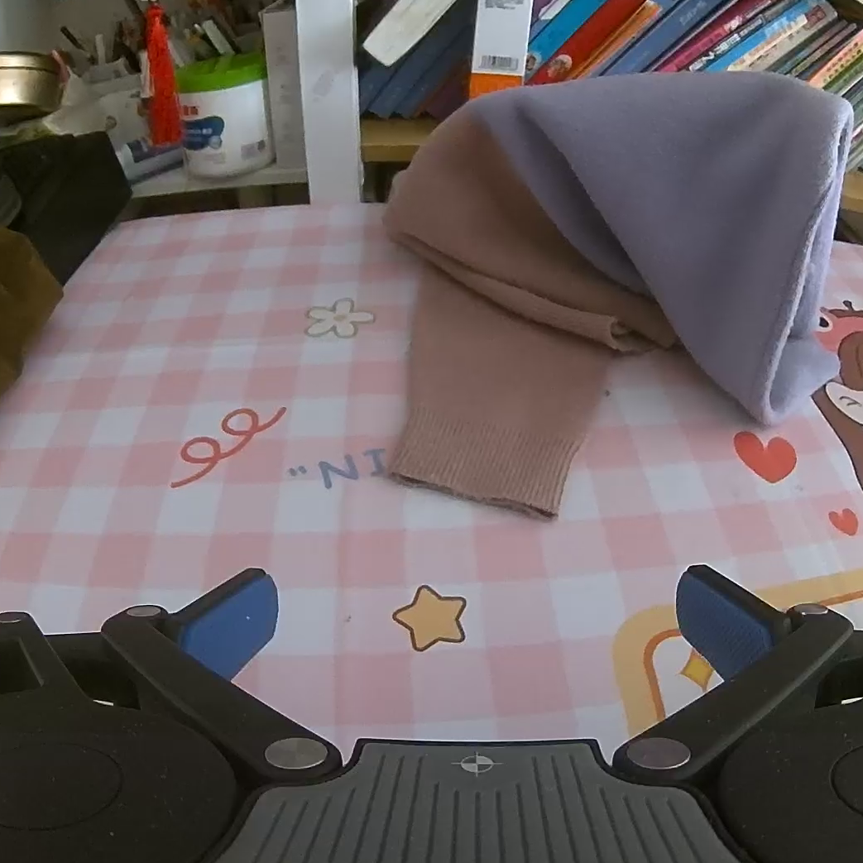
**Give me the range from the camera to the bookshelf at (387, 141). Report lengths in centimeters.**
44.0 centimeters from the camera.

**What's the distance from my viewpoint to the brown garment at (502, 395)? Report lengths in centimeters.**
28.4 centimeters from the camera.

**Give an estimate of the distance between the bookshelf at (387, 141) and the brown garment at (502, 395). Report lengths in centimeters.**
Roughly 27.0 centimeters in a straight line.

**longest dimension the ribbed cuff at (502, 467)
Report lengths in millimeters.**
Around 72 millimeters long.

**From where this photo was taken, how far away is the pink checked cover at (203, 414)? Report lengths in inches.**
Looks like 10.7 inches.

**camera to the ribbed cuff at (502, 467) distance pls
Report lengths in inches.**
I'd estimate 10.0 inches.

